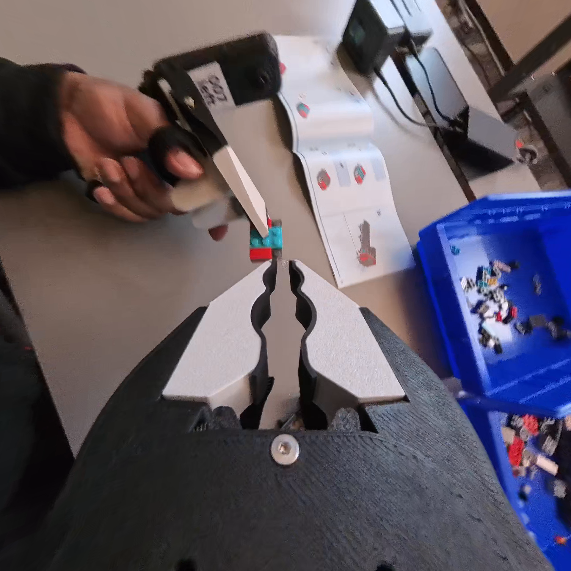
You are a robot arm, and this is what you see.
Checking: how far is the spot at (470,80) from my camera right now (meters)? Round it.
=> I'd say 0.44 m.
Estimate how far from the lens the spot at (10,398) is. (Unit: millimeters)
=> The spot at (10,398) sits about 195 mm away.
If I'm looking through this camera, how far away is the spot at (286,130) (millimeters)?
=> Close to 328 mm.
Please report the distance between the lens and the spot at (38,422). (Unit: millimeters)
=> The camera is 210 mm from the spot at (38,422).
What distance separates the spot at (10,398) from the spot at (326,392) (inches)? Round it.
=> Roughly 11 in.
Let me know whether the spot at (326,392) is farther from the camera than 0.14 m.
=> no
